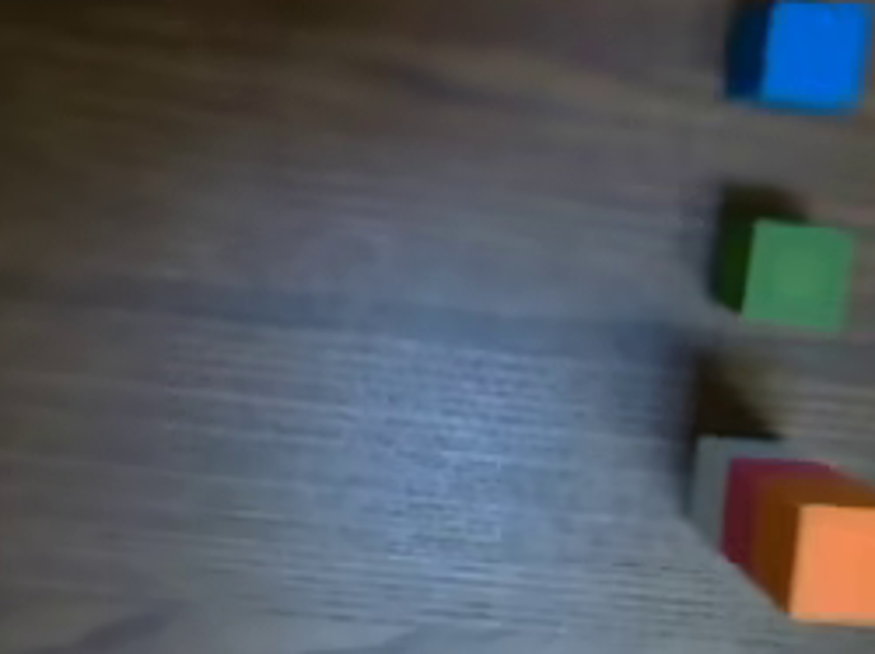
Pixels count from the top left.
(1) width of the green cube located at [789, 260] less than 1.4 centimeters?
a: Yes
b: No
Solution: b
(2) Compared with the green cube located at [789, 260], is the blue cube located at [796, 40] down or up in the picture?
a: up
b: down
Solution: a
(3) Must the green cube located at [789, 260] go left or right to be in the horizontal centre of the picture?
a: left
b: right
Solution: a
(4) Should the blue cube located at [796, 40] be slid right or left to be centred horizontally, assuming the camera doesn't move?
a: left
b: right
Solution: a
